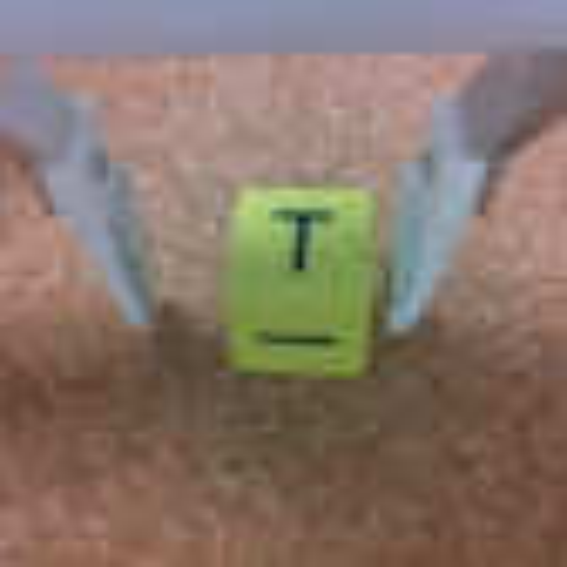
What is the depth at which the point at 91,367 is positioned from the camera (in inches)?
7.45

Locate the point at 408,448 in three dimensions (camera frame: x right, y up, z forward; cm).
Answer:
(2.9, -4.1, 17.6)

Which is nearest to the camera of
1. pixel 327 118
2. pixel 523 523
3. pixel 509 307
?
pixel 523 523

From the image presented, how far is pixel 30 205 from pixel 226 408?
0.098m

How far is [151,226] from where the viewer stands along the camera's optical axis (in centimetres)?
21.9

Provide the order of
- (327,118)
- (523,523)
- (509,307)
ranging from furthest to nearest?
(327,118) → (509,307) → (523,523)

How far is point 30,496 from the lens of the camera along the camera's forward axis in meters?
0.169

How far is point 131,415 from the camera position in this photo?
0.594ft

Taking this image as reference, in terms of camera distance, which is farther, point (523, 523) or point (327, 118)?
point (327, 118)

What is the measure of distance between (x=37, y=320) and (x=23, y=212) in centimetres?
4.4

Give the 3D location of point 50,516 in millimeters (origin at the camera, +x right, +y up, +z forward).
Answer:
(-56, -54, 167)

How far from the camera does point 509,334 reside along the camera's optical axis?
0.196 meters

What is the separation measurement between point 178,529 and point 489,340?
9.5 centimetres

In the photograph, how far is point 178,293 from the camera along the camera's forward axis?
0.204 meters

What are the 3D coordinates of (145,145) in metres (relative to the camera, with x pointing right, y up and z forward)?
(-0.049, 0.048, 0.242)

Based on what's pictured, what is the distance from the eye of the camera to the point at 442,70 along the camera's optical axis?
269mm

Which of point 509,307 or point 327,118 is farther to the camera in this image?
point 327,118

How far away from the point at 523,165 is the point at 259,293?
11.8cm

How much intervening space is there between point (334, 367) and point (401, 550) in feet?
0.157

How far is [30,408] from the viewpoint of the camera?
18.2 cm

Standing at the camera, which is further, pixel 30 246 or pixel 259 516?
pixel 30 246

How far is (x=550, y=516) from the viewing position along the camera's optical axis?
16.6 cm

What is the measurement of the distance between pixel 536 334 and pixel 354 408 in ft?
0.184
